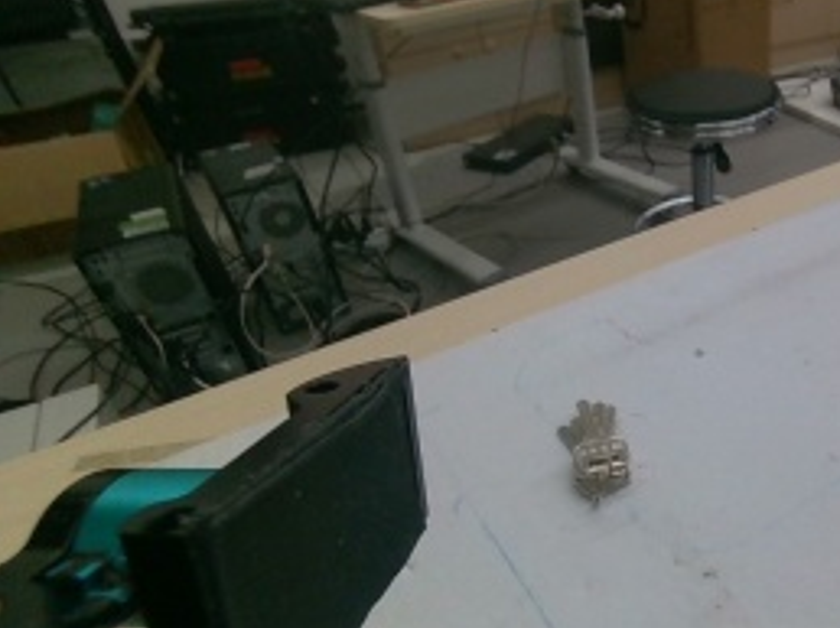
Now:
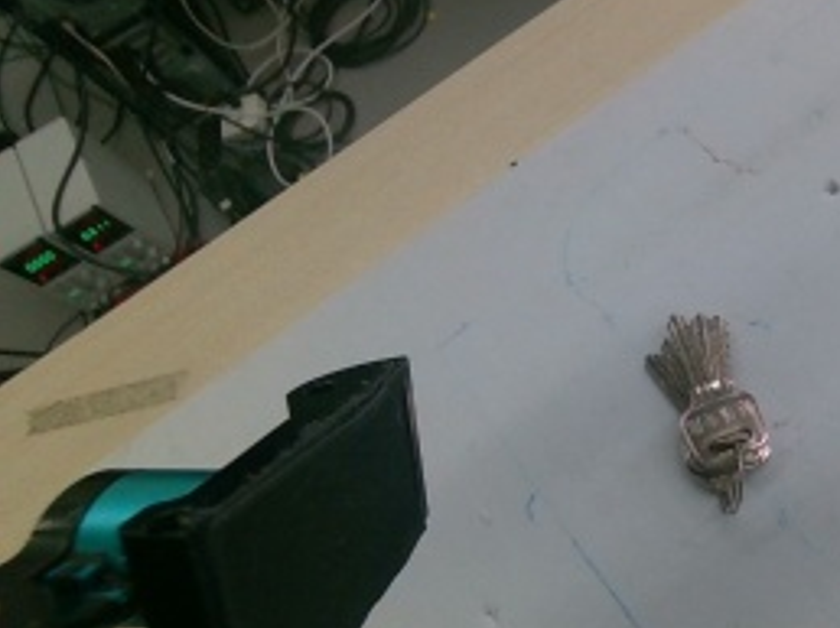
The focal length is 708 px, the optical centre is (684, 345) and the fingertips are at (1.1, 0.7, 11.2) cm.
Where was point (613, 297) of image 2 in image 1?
[544, 397]
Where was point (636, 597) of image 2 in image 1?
[521, 558]
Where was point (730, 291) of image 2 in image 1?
[623, 397]
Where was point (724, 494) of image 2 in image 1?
[596, 500]
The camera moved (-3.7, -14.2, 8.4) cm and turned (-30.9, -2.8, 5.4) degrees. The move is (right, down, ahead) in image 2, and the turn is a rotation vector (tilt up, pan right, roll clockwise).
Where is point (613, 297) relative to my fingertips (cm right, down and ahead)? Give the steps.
In image 1: (544, 397)
Lens distortion: small
Without the rotation = (544, 397) rotated by (30.9, 2.8, -5.4) degrees = (554, 5)
Disparity in y = 5 - 297 = -292 px
Pixels from centre = 5 - 345 = -340 px
Depth = (focal length * move down - pixels from centre * move ahead) / disparity = (708 * (-14.2) - (-340) * 8.4) / (-292) = (-10053.6 - (-2856)) / (-292) = -7197.6 / (-292) = 24.6 cm
Right of the camera = (x - centre x) * depth / focal length = (613 - 684) * 24.6 / 708 = -2.5 cm
Down from the camera = (y - centre y) * depth / focal length = (297 - 345) * 24.6 / 708 = -1.7 cm
Offset = (right, down, depth) - fingertips = (-2.5, -1.7, 24.6) - (1.1, 0.7, 11.2) = (-3.6, -2.4, 13.4) cm
Would the fingertips close on that exact spot? no
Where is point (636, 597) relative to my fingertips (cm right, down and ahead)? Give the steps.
In image 1: (521, 558)
Lens distortion: small
Without the rotation = (521, 558) rotated by (30.9, 2.8, -5.4) degrees = (562, 179)
Disparity in y = 179 - 597 = -418 px
Pixels from centre = 179 - 345 = -166 px
Depth = (focal length * move down - pixels from centre * move ahead) / disparity = (708 * (-14.2) - (-166) * 8.4) / (-418) = (-10053.6 - (-1394.4)) / (-418) = -8659.2 / (-418) = 20.7 cm
Right of the camera = (x - centre x) * depth / focal length = (636 - 684) * 20.7 / 708 = -1.4 cm
Down from the camera = (y - centre y) * depth / focal length = (597 - 345) * 20.7 / 708 = 7.4 cm
Offset = (right, down, depth) - fingertips = (-1.4, 7.4, 20.7) - (1.1, 0.7, 11.2) = (-2.5, 6.7, 9.5) cm
Would the fingertips close on that exact spot? no
